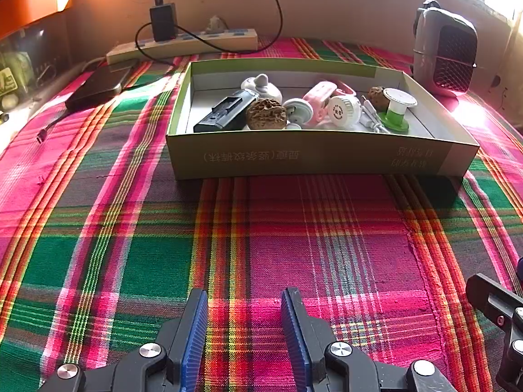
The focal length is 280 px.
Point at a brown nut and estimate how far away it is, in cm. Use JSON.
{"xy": [265, 114], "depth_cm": 19.5}
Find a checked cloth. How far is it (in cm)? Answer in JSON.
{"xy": [78, 245], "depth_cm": 15.1}
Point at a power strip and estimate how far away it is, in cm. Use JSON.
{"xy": [237, 40], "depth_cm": 37.3}
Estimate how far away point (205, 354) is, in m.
0.113
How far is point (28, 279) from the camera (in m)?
0.134
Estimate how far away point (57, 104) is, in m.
0.299
